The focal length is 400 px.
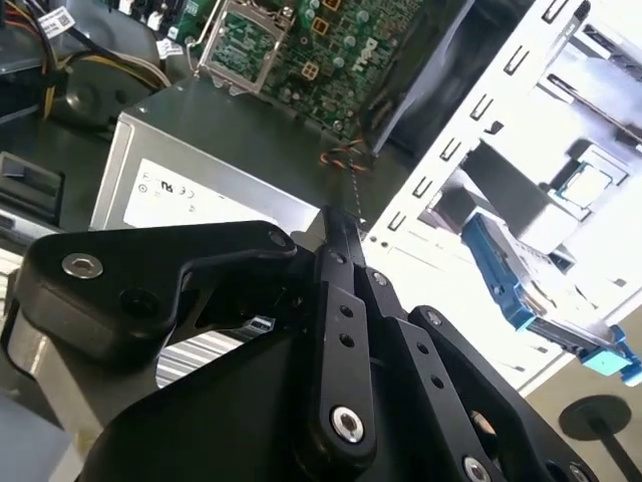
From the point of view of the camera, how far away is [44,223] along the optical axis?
0.720 feet

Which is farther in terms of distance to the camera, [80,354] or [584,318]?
[584,318]

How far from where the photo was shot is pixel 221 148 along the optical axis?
21.9cm

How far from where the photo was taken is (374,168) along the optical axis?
0.280 m

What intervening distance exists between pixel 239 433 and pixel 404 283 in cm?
39.5

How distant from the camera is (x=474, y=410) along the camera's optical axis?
0.306ft

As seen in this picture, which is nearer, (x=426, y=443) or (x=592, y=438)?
(x=426, y=443)

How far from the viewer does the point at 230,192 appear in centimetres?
21.5

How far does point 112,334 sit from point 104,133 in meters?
0.343

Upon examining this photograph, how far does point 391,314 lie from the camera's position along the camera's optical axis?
0.107 metres

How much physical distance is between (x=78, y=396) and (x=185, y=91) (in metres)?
0.235

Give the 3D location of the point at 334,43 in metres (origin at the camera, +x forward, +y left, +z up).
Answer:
(0.305, -0.011, 0.152)

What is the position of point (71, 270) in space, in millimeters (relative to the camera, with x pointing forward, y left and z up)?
(69, 44, -5)

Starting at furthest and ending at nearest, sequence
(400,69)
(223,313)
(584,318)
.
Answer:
(584,318) > (400,69) > (223,313)

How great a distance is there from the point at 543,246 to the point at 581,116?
0.165 meters

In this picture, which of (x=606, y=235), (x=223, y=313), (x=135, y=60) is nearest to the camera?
(x=223, y=313)

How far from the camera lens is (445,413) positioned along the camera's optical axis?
0.241 ft

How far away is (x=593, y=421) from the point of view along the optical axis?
1909 millimetres

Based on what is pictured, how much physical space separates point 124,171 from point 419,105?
156mm

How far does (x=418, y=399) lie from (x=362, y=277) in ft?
0.163

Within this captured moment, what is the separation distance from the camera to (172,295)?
0.246 ft

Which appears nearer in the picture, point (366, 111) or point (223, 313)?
point (223, 313)

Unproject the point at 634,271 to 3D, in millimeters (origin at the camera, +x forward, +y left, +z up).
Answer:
(431, -345, -34)
